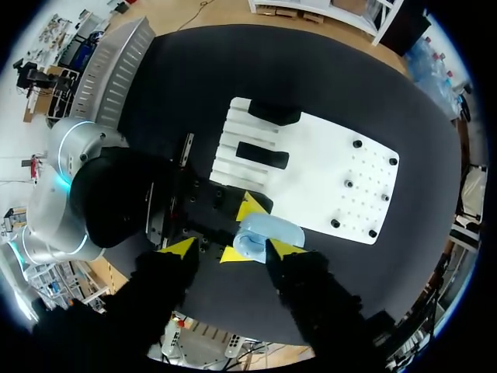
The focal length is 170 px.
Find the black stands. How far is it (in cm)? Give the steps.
Location: (262, 155)
Edges: (237, 149), (288, 161)
Apparent span = sqrt((288 - 237)^2 + (161 - 149)^2) = 52 px
Actual span: about 6.5 cm
Depth = focal length * actual span / apparent span = 170 * 6.5 / 52 = 21.2 cm
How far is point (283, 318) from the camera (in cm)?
24.0
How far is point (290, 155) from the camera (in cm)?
21.6
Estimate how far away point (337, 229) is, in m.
0.206
